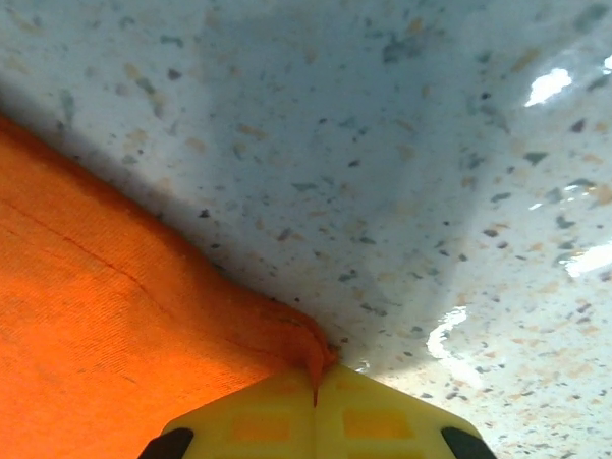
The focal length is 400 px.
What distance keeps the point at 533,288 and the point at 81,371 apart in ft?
0.323

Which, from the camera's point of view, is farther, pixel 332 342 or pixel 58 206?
pixel 332 342

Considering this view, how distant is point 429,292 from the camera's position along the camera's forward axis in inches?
2.82

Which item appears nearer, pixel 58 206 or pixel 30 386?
pixel 58 206

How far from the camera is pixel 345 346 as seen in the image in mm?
84

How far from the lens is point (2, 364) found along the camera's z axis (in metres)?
0.094

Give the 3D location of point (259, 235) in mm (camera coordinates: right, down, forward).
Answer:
(-8, 1, 67)

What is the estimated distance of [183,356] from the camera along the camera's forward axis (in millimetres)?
83

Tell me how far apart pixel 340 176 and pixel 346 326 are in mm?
35

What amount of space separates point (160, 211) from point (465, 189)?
4.8 centimetres

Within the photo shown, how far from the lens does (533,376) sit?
0.279 ft

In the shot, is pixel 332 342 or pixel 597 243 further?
pixel 332 342

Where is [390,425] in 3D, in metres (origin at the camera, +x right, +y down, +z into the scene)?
(0.015, 0.035, 0.069)

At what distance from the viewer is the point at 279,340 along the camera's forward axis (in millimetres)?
79

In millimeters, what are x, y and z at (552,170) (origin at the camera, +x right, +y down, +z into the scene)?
(34, -8, 54)

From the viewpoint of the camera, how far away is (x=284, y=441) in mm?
60

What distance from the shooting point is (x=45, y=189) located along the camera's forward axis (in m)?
0.061

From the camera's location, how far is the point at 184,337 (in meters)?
0.079

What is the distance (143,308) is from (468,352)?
66 millimetres

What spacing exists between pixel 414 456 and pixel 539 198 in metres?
0.042

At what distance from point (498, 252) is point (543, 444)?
0.243 ft
